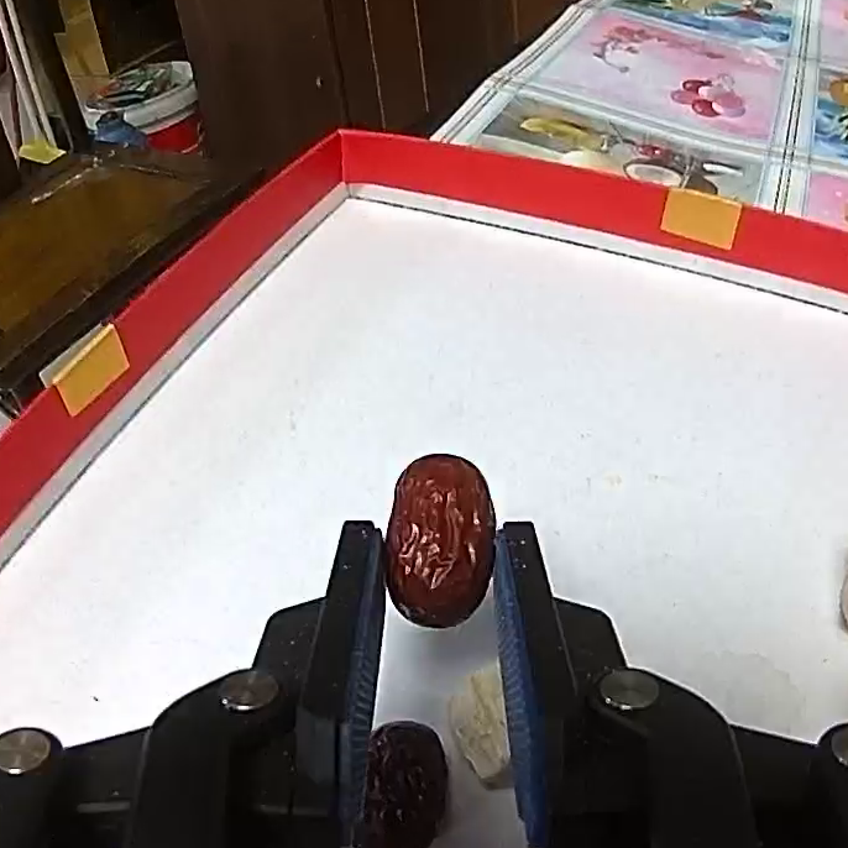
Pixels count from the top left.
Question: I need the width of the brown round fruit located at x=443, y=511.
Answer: 0.017 meters

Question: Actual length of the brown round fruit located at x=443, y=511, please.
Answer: 0.028 meters

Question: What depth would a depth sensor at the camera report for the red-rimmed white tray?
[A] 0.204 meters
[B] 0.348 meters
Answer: A

